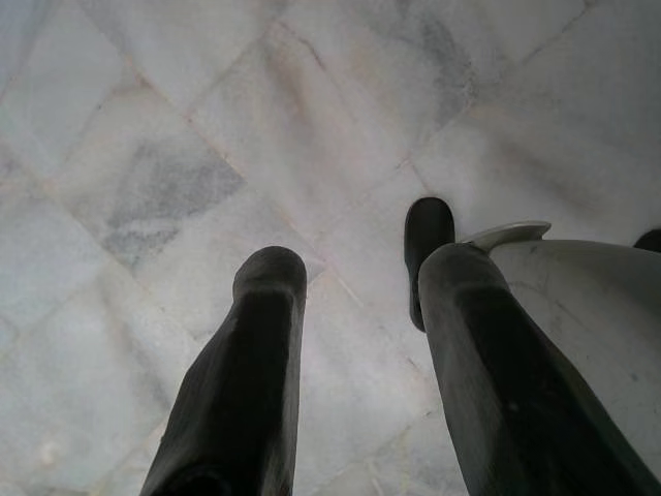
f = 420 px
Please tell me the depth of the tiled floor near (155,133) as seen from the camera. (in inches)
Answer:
Estimated at 24.8 inches.
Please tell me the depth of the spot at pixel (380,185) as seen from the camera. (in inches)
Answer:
Estimated at 23.4 inches.
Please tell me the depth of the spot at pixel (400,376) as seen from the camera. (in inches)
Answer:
Estimated at 24.5 inches.
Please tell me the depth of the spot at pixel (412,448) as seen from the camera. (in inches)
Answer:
Estimated at 24.9 inches.
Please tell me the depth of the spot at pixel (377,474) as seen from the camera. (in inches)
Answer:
Estimated at 25.3 inches.
